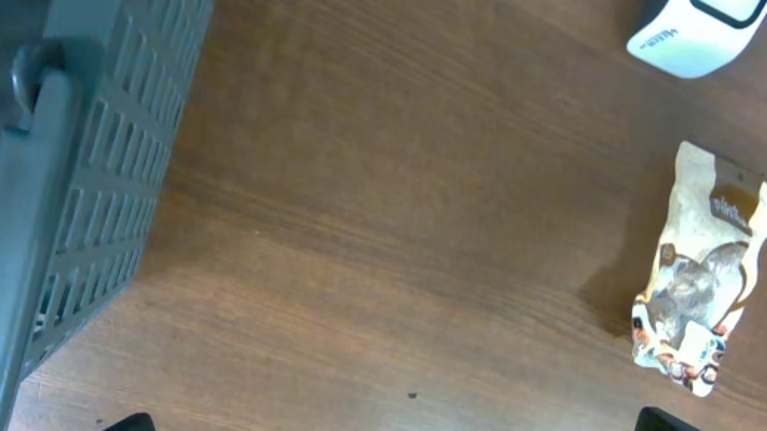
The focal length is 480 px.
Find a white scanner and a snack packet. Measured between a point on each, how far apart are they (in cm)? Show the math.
White scanner: pixel (696, 34), depth ≈ 42.1 cm
Snack packet: pixel (689, 304), depth ≈ 47.3 cm
Gap across the image ≈ 24.3 cm
Depth gap = 47.3 - 42.1 = 5.2 cm
Total distance = √(gap across the image² + depth gap²) = √(24.3² + 5.2²) = 24.9 cm
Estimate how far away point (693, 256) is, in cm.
46.8
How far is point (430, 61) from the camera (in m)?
0.429
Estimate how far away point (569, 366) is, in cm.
48.3
